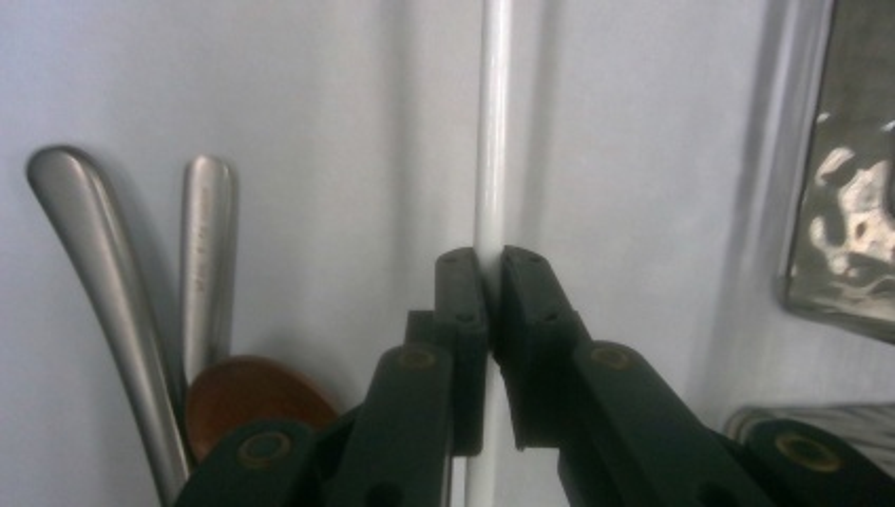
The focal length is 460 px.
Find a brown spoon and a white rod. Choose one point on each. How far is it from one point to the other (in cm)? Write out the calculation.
Brown spoon: pixel (248, 389), depth ≈ 12.2 cm
White rod: pixel (488, 197), depth ≈ 9.5 cm
Difference in the image plane ≈ 7.8 cm
Depth difference = 12.2 − 9.5 = 2.7 cm
Straight-line distance = √(difference in the image plane² + depth difference²) = √(7.8² + 2.7²) = 8.3 cm
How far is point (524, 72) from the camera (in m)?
0.142
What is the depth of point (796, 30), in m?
0.153
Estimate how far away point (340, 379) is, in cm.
14.7
